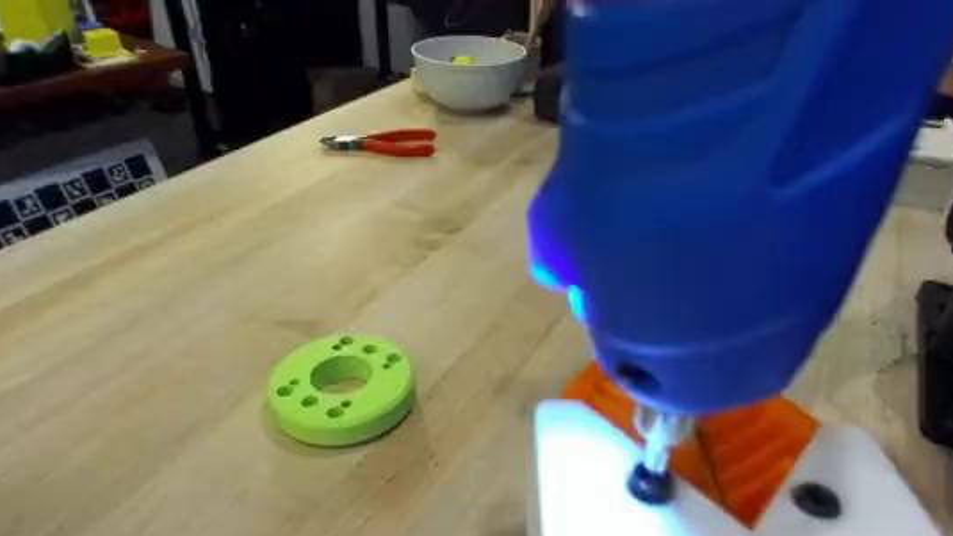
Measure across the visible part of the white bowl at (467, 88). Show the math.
True size ≈ 13.5 cm
Edges: (417, 73), (522, 73)
Size in pixels = 522 − 417 = 105 px
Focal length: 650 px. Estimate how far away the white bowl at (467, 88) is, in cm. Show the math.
Distance = focal length × true size / size in pixels = 650 × 13.5 / 105 = 83.6 cm
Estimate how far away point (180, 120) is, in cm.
346.4
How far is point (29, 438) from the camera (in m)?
0.379
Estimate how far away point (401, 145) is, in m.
0.743
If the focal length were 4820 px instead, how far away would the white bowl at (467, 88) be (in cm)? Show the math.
Distance = focal length × true size / size in pixels = 4820 × 13.5 / 105 = 619.7 cm
